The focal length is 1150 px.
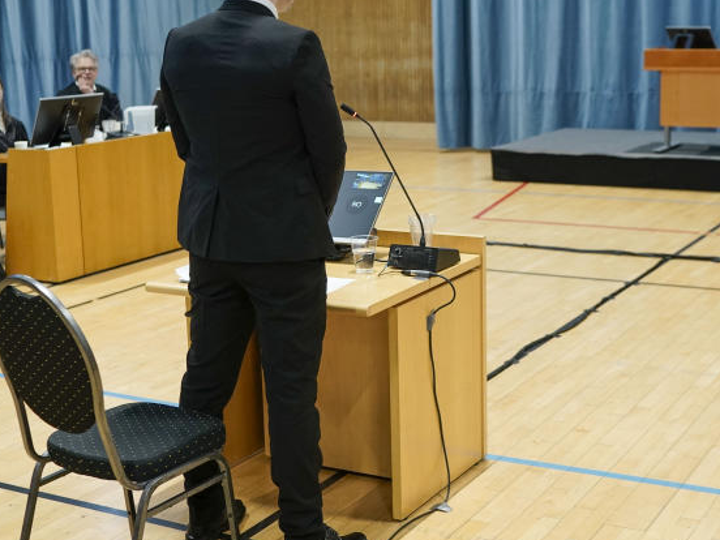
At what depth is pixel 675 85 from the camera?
8.86 meters

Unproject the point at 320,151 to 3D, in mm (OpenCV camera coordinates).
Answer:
(-96, -286, 2787)

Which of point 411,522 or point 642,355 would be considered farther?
point 642,355

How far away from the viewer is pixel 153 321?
5.69 metres

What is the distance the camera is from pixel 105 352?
516cm

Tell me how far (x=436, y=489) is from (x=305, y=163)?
1228 millimetres

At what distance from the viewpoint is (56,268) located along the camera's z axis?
650 cm

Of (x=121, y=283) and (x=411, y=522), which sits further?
(x=121, y=283)

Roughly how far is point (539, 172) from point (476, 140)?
2248 mm

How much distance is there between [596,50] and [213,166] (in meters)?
9.12

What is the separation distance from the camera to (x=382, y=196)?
11.7 ft

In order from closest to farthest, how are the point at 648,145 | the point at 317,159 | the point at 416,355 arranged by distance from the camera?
the point at 317,159 → the point at 416,355 → the point at 648,145

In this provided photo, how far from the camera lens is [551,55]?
1146cm

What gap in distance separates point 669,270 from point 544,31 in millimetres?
5679

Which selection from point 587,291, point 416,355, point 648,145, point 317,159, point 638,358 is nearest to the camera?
point 317,159

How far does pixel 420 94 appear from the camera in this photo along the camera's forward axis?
12.8 metres

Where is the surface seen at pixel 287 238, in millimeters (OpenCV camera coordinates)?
(-175, -78, 2791)

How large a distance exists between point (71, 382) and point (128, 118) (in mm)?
5823

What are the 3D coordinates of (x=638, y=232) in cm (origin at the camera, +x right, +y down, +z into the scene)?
(181, -24, 746)

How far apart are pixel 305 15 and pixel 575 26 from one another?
337cm

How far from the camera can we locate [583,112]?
450 inches

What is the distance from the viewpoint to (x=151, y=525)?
3.43 meters

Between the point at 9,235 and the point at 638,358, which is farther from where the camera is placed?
the point at 9,235
